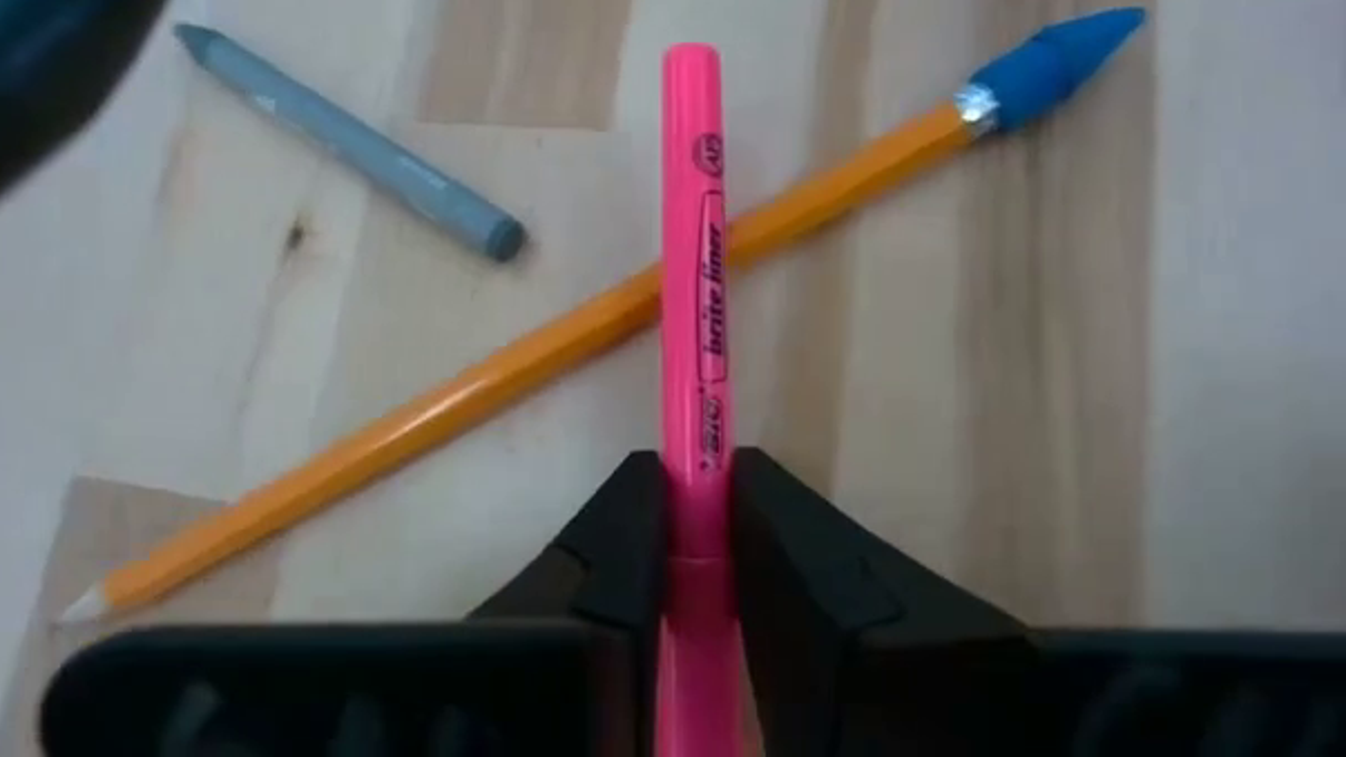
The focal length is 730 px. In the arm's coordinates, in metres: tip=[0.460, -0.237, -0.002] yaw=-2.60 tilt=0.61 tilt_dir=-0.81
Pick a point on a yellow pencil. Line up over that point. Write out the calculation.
Yellow pencil: pixel (521, 371)
Spot straight below the gripper: (702, 489)
Gap right in the image: about -0.026 m
Gap up in the image: about 0.017 m
Image right, in the arm's axes = (cos(yaw), sin(yaw)) = (cos(-2.60), sin(-2.60)) = (-0.857, -0.516)
Image up, in the arm's axes = (-sin(yaw), cos(yaw)) = (0.516, -0.857)
Move = gap right * image right + gap up * image up = -0.026 * (-0.857, -0.516) + 0.017 * (0.516, -0.857) = (0.031, -0.001) m
New position = tip + move = (0.460, -0.237) + (0.031, -0.001) = (0.491, -0.238) m
Length of the move = sqrt(0.031^2 + (-0.001)^2) = 0.031 m
Lined up before moving (within 0.02 m)? 0.031 >= 0.02, so no
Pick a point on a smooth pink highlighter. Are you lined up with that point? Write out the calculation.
Smooth pink highlighter: pixel (695, 289)
Spot straight below the gripper: (702, 489)
Gap right in the image: about 0.001 m
Gap up in the image: about 0.024 m
Image right, in the arm's axes = (cos(yaw), sin(yaw)) = (cos(-2.60), sin(-2.60)) = (-0.857, -0.516)
Image up, in the arm's axes = (-sin(yaw), cos(yaw)) = (0.516, -0.857)
Move = gap right * image right + gap up * image up = 0.001 * (-0.857, -0.516) + 0.024 * (0.516, -0.857) = (0.012, -0.021) m
New position = tip + move = (0.460, -0.237) + (0.012, -0.021) = (0.472, -0.258) m
Length of the move = sqrt(0.012^2 + (-0.021)^2) = 0.024 m
Lined up (within 0.02 m)? 0.024 >= 0.02, so no
